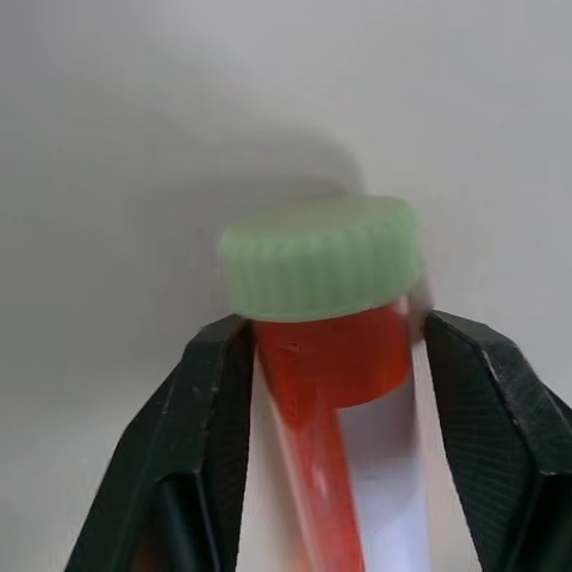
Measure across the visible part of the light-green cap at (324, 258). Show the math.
Physical size: about 3.8 cm
Edge pixels: (225, 274), (419, 244)
Size in pixels = sqrt((419 - 225)^2 + (274 - 244)^2) = 196 px
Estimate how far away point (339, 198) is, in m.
0.095
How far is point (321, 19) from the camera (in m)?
0.088
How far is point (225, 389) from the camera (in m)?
0.074
